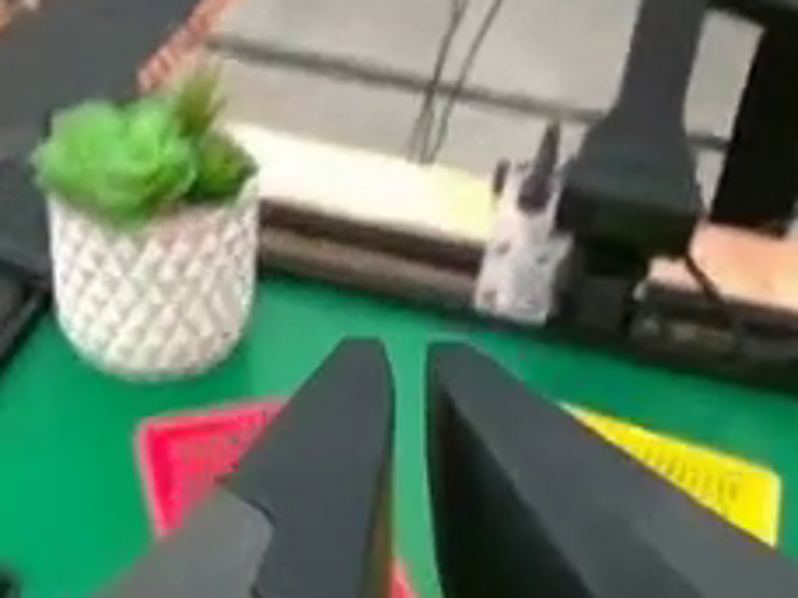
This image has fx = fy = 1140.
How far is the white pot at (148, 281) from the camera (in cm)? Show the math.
Actual span ≈ 12.9 cm
Opposite edges: (53, 292), (252, 278)
Span in pixels = sqrt((252 - 53)^2 + (292 - 278)^2) = 199 px
Depth = focal length * actual span / span in pixels = 1140 * 12.9 / 199 = 73.9 cm
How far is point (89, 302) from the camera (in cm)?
71.6
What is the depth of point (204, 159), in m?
0.699
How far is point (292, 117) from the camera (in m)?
2.669
